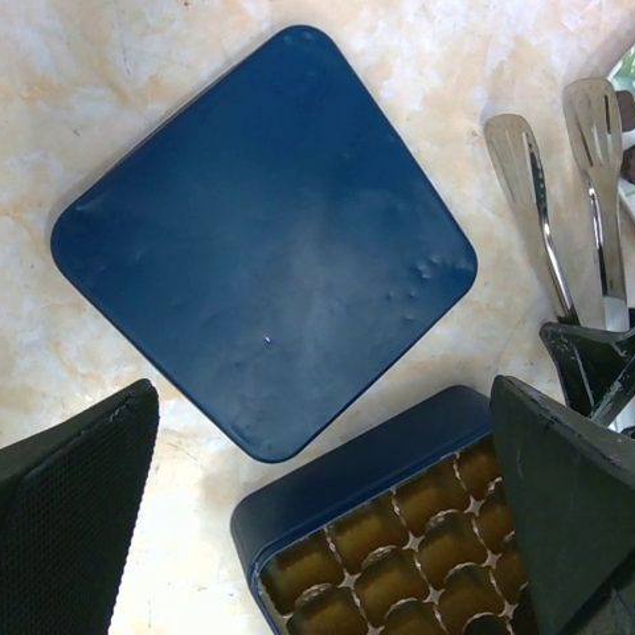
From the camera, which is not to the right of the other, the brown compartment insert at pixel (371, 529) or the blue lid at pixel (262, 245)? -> The blue lid
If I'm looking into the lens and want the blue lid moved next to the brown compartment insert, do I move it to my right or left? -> Left
